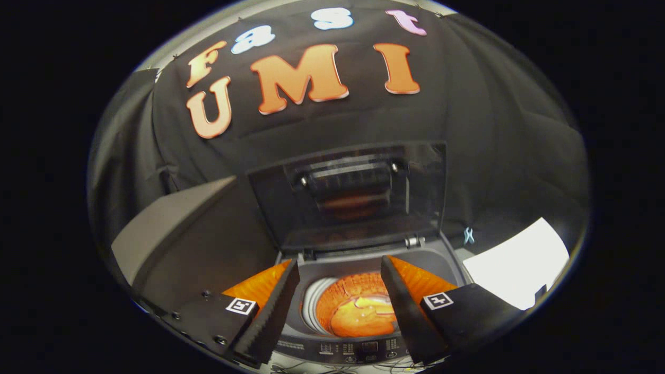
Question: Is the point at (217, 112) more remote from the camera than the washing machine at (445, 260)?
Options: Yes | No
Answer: Yes

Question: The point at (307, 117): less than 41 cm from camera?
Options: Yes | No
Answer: No

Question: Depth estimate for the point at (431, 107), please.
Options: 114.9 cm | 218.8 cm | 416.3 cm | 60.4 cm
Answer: 60.4 cm

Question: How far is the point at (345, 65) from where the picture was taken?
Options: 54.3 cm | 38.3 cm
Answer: 54.3 cm

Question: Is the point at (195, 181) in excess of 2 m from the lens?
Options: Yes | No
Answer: No

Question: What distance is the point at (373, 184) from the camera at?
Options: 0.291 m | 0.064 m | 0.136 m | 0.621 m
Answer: 0.291 m

